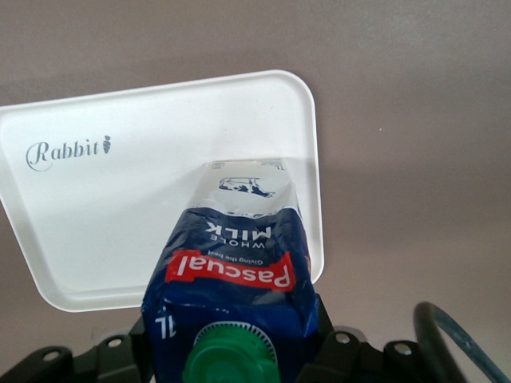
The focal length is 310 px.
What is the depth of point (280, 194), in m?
0.203
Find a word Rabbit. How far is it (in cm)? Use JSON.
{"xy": [64, 152], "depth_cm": 28.5}
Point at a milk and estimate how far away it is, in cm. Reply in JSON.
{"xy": [231, 263], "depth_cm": 12.9}
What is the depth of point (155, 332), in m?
0.112
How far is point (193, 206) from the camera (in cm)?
17.7
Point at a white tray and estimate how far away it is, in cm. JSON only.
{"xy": [104, 207], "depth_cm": 30.2}
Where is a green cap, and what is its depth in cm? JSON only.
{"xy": [228, 359], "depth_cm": 10.2}
